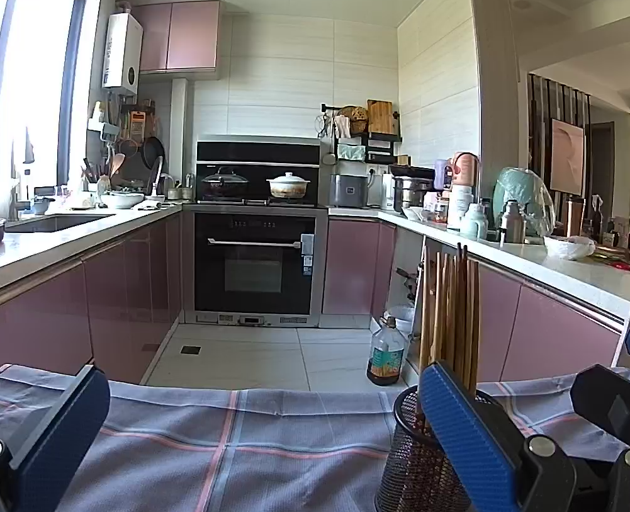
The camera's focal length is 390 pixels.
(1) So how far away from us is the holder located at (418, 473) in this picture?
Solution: ~231 mm
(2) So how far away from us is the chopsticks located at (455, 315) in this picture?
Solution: ~303 mm
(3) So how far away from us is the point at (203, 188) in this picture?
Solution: ~2486 mm
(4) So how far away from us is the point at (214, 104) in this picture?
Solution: ~2692 mm
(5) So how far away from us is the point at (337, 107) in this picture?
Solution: ~2807 mm
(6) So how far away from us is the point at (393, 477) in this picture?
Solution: ~249 mm
